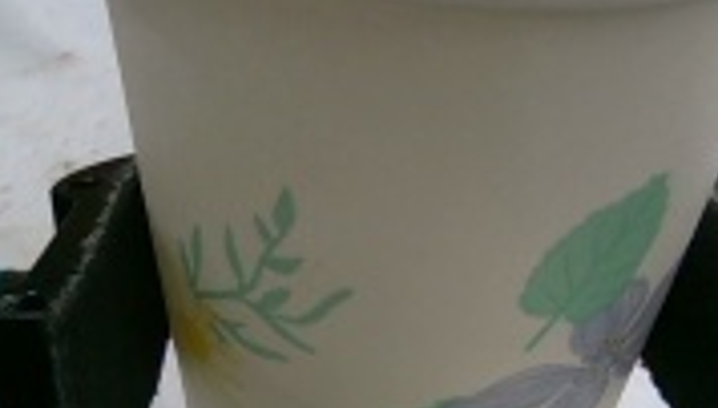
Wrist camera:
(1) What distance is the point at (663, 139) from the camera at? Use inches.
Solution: 2.6 in.
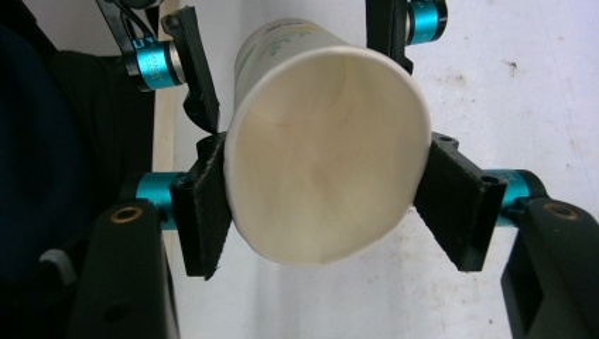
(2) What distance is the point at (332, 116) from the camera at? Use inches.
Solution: 5.3 in.
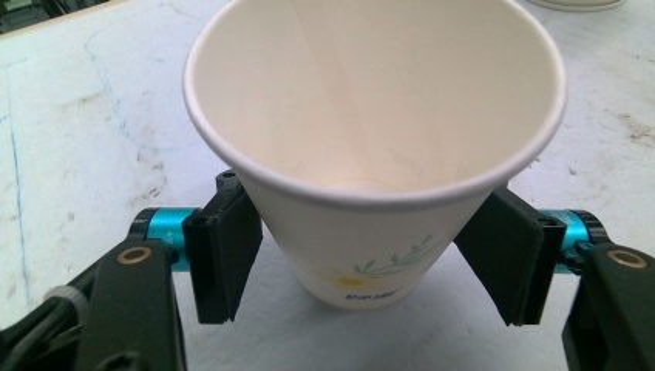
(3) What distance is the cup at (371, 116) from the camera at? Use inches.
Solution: 3.9 in.
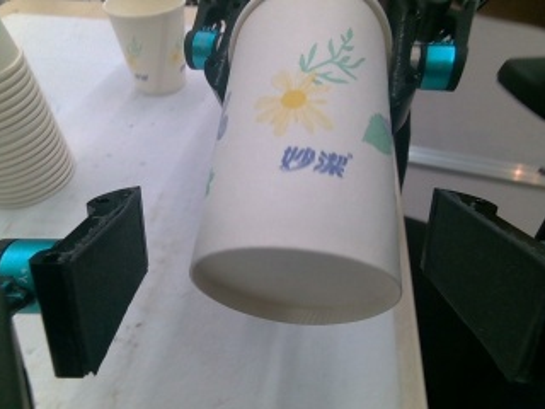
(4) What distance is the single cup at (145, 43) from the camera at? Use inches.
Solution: 12.6 in.
